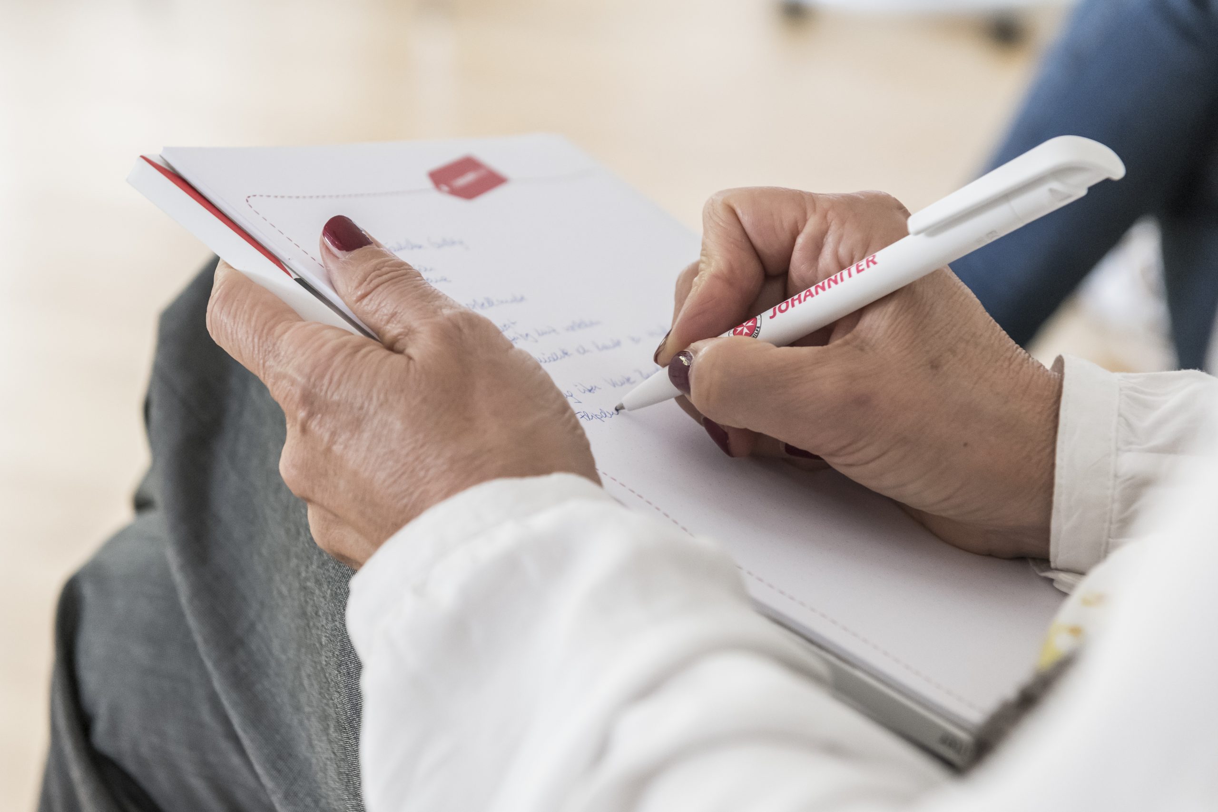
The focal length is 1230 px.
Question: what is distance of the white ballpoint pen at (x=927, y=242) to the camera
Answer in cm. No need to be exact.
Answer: I'd say 32cm.

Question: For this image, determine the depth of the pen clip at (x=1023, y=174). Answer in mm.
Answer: It's 295mm away.

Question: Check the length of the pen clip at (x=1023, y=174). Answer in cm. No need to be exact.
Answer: Approximately 5cm.

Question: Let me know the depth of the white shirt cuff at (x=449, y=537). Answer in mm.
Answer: Close to 265mm.

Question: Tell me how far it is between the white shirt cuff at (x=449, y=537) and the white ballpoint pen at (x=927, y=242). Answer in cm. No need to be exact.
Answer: Approximately 15cm.

